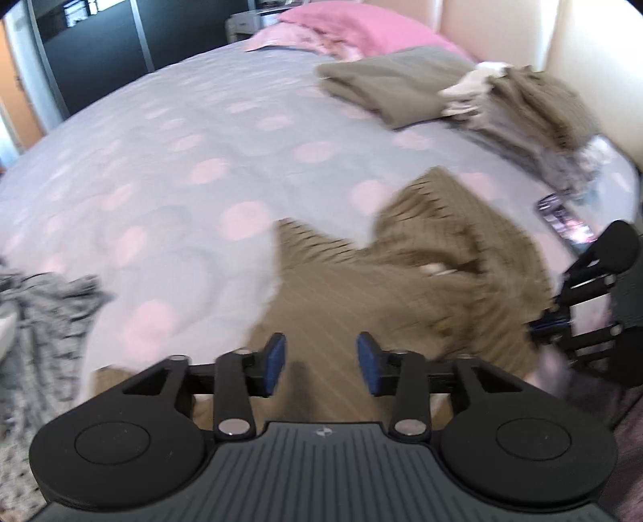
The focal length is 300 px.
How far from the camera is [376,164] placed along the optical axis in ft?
1.388

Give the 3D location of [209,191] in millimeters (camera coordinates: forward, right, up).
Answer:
(397, -167, 110)

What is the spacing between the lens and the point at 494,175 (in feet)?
1.354

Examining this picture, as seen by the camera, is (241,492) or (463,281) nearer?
(241,492)

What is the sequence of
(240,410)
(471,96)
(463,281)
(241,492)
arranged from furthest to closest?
(471,96)
(463,281)
(240,410)
(241,492)

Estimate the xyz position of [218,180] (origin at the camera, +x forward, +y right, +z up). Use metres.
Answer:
(0.413, -0.161, 0.132)

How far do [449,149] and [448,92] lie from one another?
0.131 m

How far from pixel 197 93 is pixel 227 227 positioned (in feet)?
1.930

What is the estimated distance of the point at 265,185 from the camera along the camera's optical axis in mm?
398

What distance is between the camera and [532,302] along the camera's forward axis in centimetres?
24.7

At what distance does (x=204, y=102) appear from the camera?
61.7 cm

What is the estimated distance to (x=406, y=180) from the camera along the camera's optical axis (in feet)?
1.312

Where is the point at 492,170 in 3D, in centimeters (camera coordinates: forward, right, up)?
(42.1, 27.3, 16.3)

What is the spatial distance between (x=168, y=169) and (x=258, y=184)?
0.187m

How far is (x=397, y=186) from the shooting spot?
39.1 cm

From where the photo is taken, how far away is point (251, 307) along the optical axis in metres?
0.286

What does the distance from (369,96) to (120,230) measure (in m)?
0.487

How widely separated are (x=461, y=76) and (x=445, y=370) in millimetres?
738

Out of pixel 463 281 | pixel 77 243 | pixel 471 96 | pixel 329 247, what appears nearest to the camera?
pixel 463 281

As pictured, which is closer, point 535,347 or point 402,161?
point 535,347

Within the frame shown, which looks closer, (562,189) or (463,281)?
(463,281)

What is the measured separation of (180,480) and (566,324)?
0.279 m

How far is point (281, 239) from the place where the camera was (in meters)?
0.306
